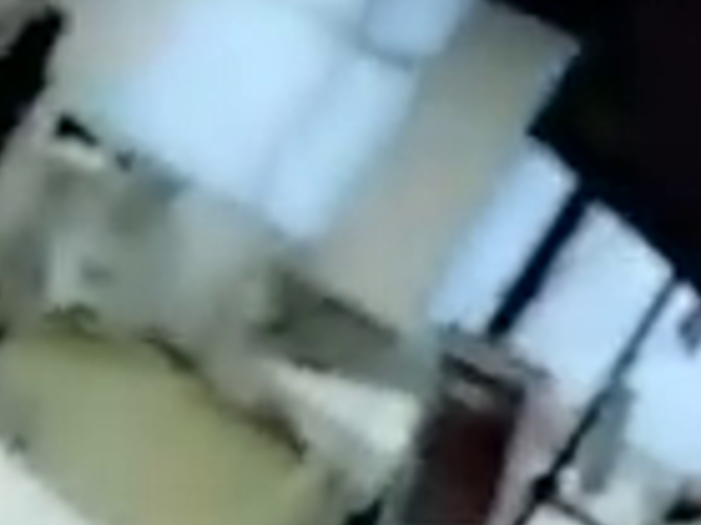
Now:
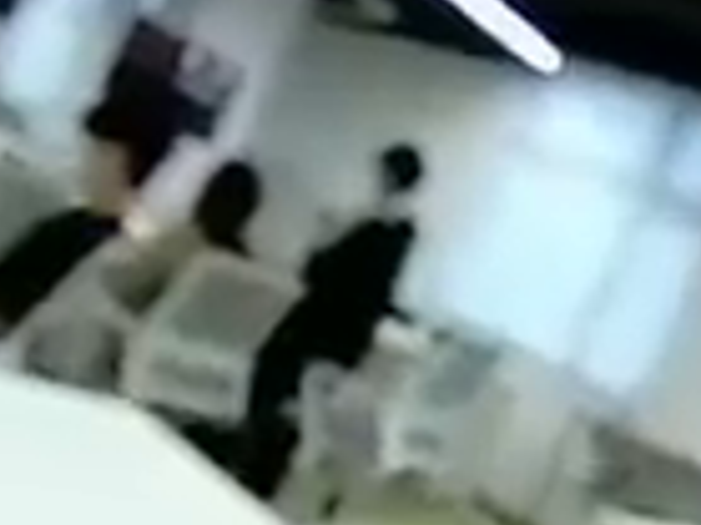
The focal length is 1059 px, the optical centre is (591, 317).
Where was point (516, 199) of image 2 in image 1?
[215, 25]
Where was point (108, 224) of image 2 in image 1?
out of view
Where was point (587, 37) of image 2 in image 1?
out of view
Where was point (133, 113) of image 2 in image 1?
out of view
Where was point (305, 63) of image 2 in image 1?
out of view
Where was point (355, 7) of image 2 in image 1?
out of view
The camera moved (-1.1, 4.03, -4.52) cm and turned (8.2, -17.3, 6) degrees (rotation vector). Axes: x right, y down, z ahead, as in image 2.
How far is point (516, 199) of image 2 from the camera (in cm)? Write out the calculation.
Same point in image 1: (215, 25)
Lens distortion: too large to triangulate
Estimated depth ≈ 560.2 cm
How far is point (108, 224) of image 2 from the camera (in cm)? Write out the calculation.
Same point in image 1: out of view, so can't triangulate
Estimated depth ≈ 205.0 cm
